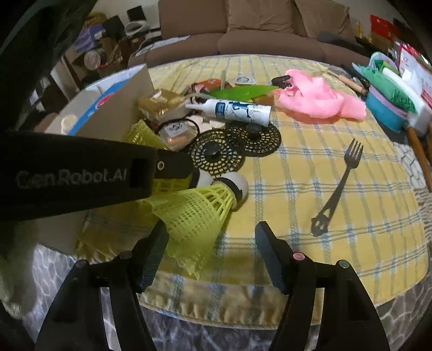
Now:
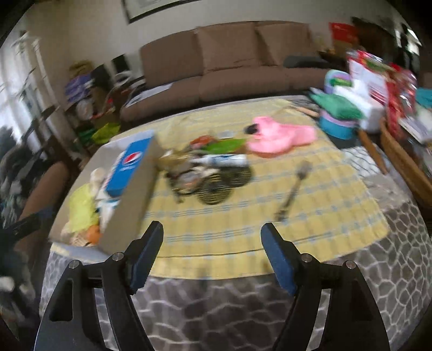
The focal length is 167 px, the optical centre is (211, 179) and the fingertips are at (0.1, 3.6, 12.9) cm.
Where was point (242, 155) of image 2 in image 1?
[266, 107]
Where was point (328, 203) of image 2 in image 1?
[382, 216]
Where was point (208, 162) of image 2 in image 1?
[211, 110]
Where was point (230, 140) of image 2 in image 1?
[249, 87]
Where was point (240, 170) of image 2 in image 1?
[261, 131]
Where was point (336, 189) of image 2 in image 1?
[390, 196]
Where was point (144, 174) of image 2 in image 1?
[112, 119]
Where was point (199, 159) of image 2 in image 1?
[199, 104]
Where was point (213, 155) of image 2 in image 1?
[221, 101]
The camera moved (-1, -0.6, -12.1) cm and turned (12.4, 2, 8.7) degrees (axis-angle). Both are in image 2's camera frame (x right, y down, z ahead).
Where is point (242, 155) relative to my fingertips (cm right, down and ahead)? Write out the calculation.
Same point in image 1: (266, 107)
Lens distortion: too large to triangulate
Depth ~ 30.0 cm
Right of the camera = (x - centre x) * depth / focal length = (242 - 211) * 30.0 / 167 = 5.6 cm
Down from the camera = (y - centre y) * depth / focal length = (155 - 179) * 30.0 / 167 = -4.3 cm
Offset = (right, down, depth) - fingertips = (5.6, -4.3, 30.0) - (0.1, 3.6, 12.9) = (5.5, -7.9, 17.1) cm
Would the fingertips close on that exact spot? no
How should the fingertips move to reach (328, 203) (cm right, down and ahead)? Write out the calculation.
Same point in image 1: (382, 216)
Lens distortion: too large to triangulate
Depth ~ 21.6 cm
Right of the camera ~ 18.7 cm
Down from the camera ~ 3.9 cm
Offset = (right, down, depth) - fingertips = (18.7, 3.9, 21.6) - (0.1, 3.6, 12.9) = (18.6, 0.3, 8.7) cm
Would the fingertips close on that exact spot? no
